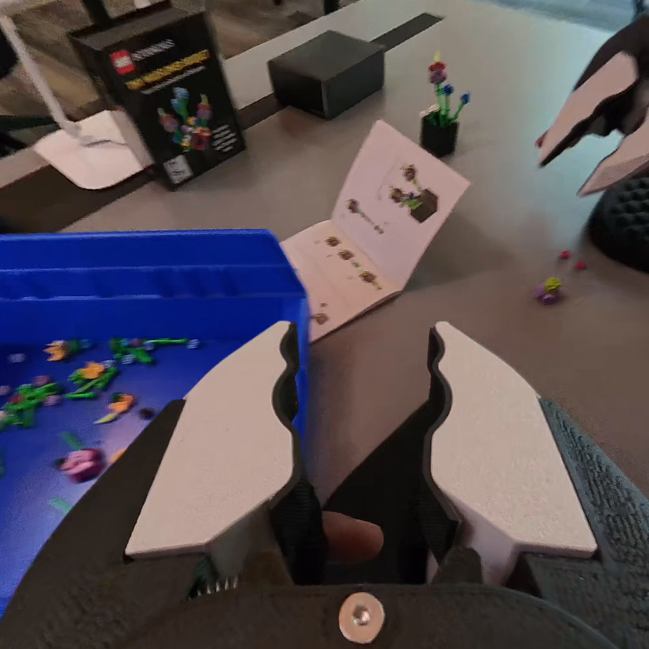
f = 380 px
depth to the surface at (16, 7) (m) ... 0.397
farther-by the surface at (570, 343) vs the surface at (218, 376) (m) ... 0.183
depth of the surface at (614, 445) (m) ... 0.234
